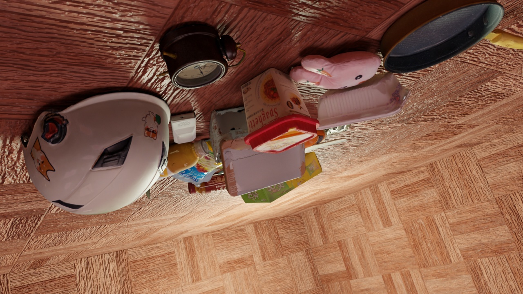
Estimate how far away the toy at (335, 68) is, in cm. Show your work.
Edges: (289, 73), (379, 66)
Real size parallel to the image plane ≈ 16.1 cm
Size in the image = √((379 − 289)² + (73 − 66)²) = 90 px
Focal length ≈ 370 px
Depth = focal length × real size ÷ size in the image = 370 × 16.1 ÷ 90 = 66.2 cm
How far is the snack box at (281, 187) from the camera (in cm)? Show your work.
Edges: (245, 202), (317, 156)
Real size parallel to the image plane ≈ 25.3 cm
Size in the image = √((317 − 245)² + (202 − 156)²) = 85 px
Depth = focal length × real size ÷ size in the image = 370 × 25.3 ÷ 85 = 110.1 cm
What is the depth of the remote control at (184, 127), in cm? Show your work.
Edges: (183, 113), (183, 143)
Real size parallel to the image plane ≈ 6.1 cm
Size in the image = 143 − 113 = 30 px
Depth = focal length × real size ÷ size in the image = 370 × 6.1 ÷ 30 = 75.2 cm
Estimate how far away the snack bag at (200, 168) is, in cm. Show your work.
Edges: (209, 140), (173, 177)
Real size parallel to the image plane ≈ 13.4 cm
Size in the image = √((209 − 173)² + (177 − 140)²) = 52 px
Depth = focal length × real size ÷ size in the image = 370 × 13.4 ÷ 52 = 95.3 cm
